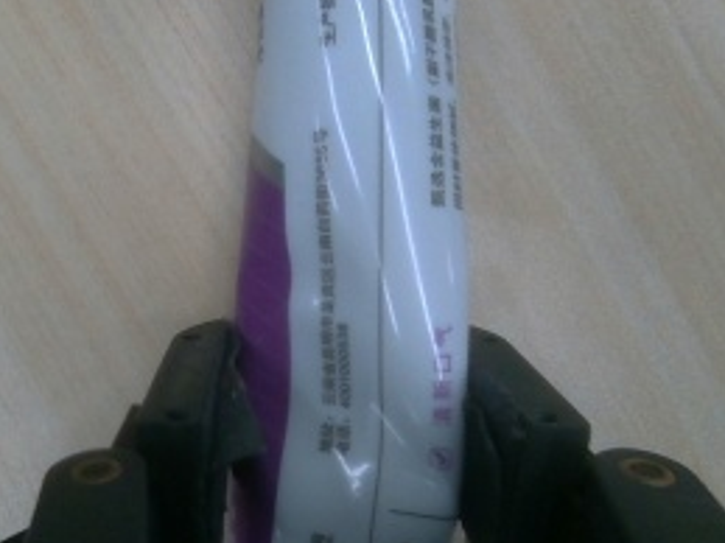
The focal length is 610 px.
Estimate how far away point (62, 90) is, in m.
0.110
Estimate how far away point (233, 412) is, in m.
0.080
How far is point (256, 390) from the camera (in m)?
0.080
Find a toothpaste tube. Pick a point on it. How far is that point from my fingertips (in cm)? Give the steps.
Where the fingertips would meet: pixel (324, 362), depth ~ 11.2 cm
Toothpaste tube: pixel (354, 256), depth ~ 7.1 cm
Forward = object depth - fingertip depth = 7.1 - 11.2 = -4.1 cm
Right of the fingertips ~ 0.0 cm
Down from the fingertips ~ -1.5 cm
Straight-line distance = sqrt(forward**2 + right**2 + down**2) = sqrt((-4.1)**2 + 0.0**2 + (-1.5)**2) = 4.4 cm
